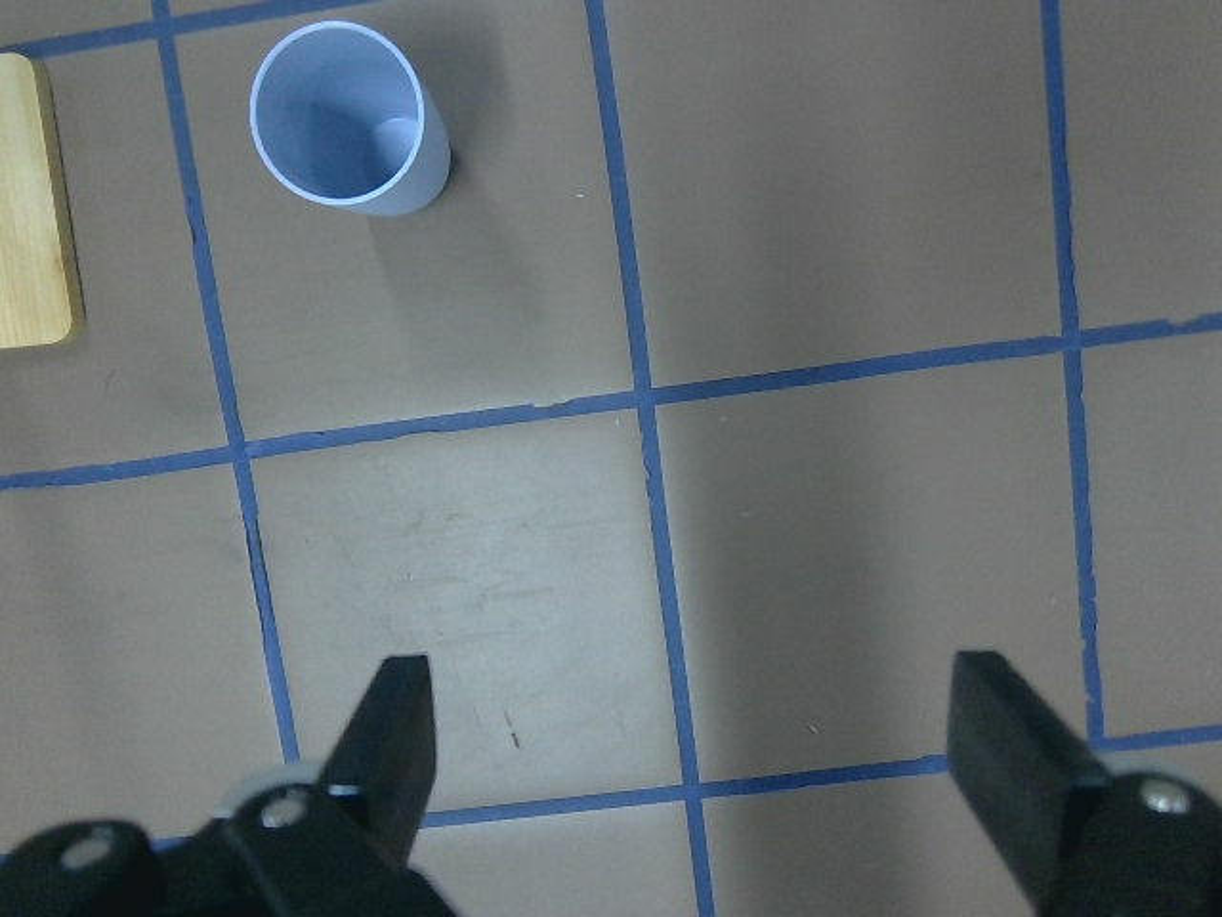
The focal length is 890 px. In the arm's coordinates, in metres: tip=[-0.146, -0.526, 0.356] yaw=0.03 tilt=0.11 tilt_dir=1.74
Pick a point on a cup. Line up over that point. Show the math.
Cup: pixel (346, 123)
Spot straight below the gripper: (671, 463)
Gap right in the picture ≈ -0.168 m
Gap up in the picture ≈ 0.186 m
Picture right, in the arm's axes = (cos(yaw), sin(yaw)) = (cos(0.03), sin(0.03)) = (1.000, 0.030)
Picture up, in the arm's axes = (-sin(yaw), cos(yaw)) = (-0.030, 1.000)
Move = gap right × picture right + gap up × picture up = -0.168 × (1.000, 0.030) + 0.186 × (-0.030, 1.000) = (-0.174, 0.181) m
Goal = tip + move = (-0.146, -0.526) + (-0.174, 0.181) = (-0.320, -0.345) m
Length of the move = √((-0.174)² + 0.181²) = 0.251 m
Lined up already (within 0.02 m)? 0.251 ≥ 0.02, so no
